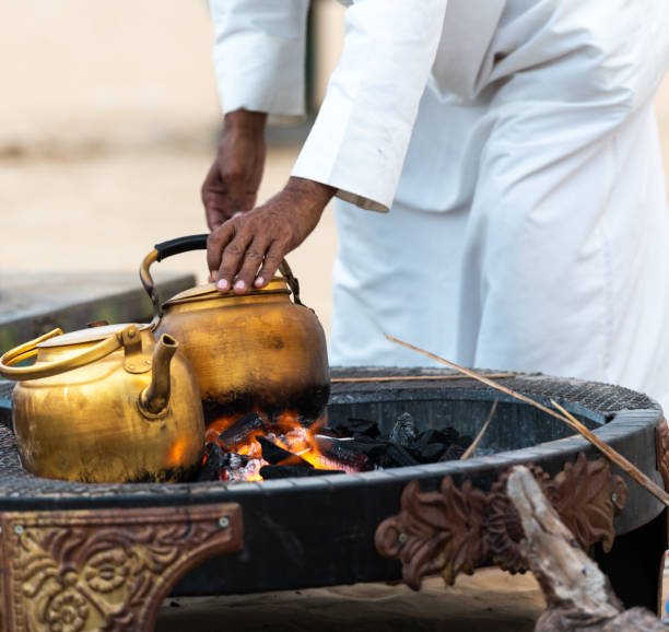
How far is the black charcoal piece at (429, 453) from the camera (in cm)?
411.0
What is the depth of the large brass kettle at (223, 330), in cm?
412.4
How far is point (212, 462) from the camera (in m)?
4.05
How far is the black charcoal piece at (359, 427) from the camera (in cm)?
427.1
